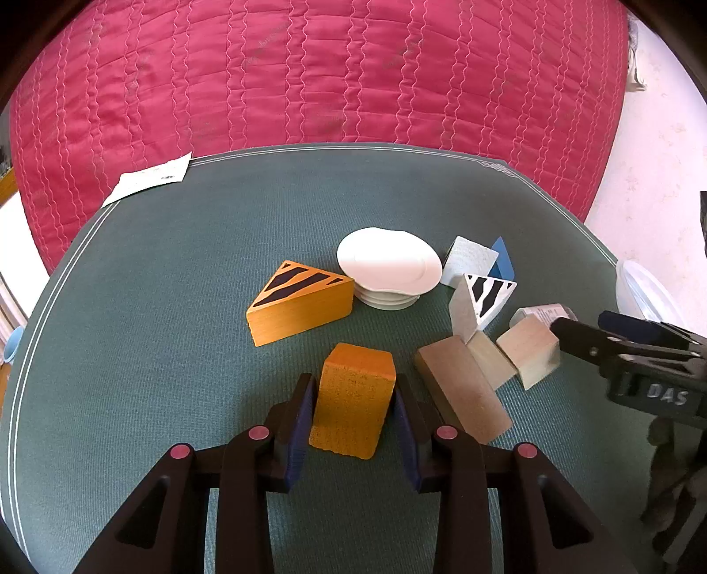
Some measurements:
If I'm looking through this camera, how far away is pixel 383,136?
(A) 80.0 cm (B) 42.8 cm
B
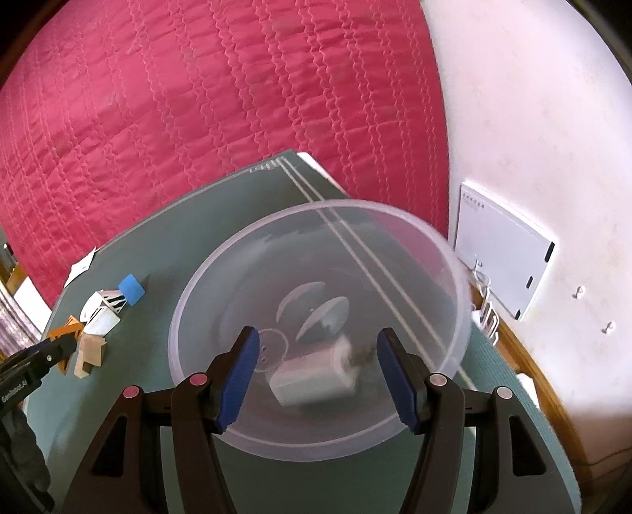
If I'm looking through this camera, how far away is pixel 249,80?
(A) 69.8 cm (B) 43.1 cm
B
